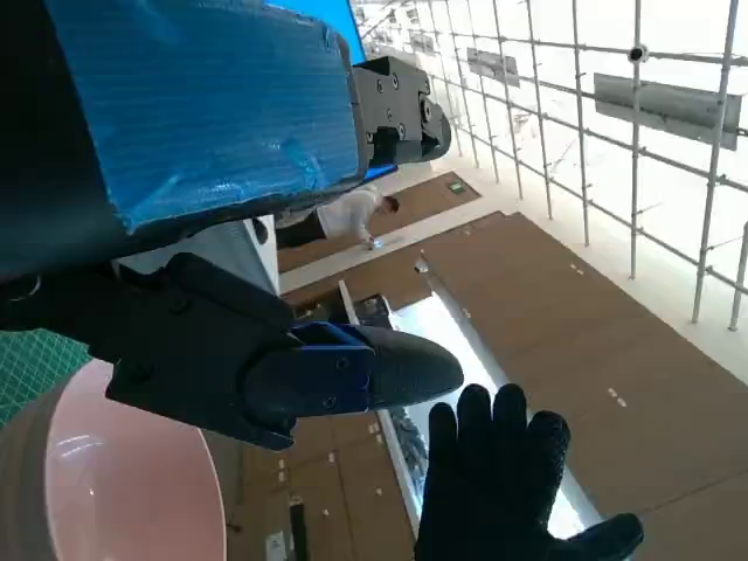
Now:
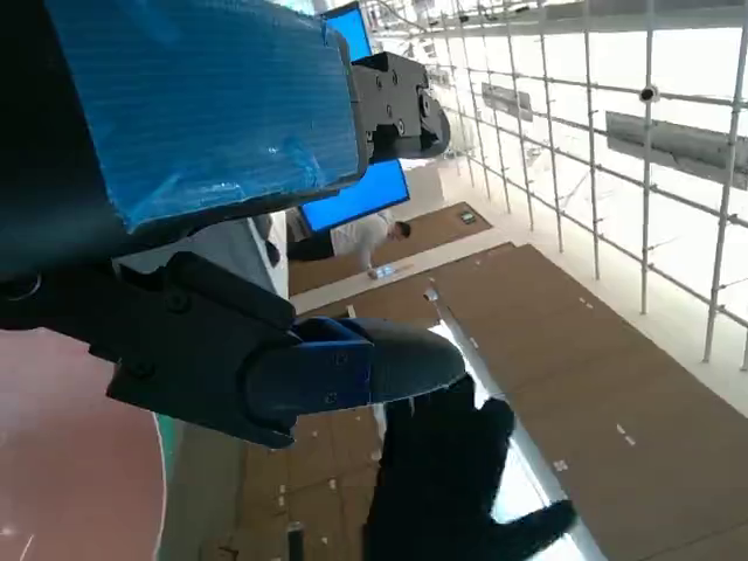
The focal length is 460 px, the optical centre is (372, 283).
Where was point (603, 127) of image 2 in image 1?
[591, 90]
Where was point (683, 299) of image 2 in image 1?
[671, 262]
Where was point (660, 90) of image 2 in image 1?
[649, 49]
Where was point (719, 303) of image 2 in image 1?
[707, 264]
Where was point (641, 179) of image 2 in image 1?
[629, 142]
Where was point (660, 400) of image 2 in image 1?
[651, 362]
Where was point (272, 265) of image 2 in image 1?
[261, 242]
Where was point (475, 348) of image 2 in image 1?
[467, 318]
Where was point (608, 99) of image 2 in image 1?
[596, 61]
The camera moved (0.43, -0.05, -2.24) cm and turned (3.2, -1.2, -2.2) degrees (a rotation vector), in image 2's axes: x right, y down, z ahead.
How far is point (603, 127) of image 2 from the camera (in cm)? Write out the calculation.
Match in image 1: (591, 90)
Lens distortion: small
Without the rotation = (591, 90) rotated by (-3.2, 1.2, 2.2) degrees = (605, 126)
Parallax in x = 605 − 603 = 2 px, too small to triangulate
Depth ≈ 340.7 cm
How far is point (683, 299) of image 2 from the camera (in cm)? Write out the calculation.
Match in image 1: (671, 262)
Lens distortion: small
Without the rotation = (671, 262) rotated by (-3.2, 1.2, 2.2) degrees = (685, 299)
Parallax in x = 685 − 683 = 2 px, too small to triangulate
Depth ≈ 306.6 cm
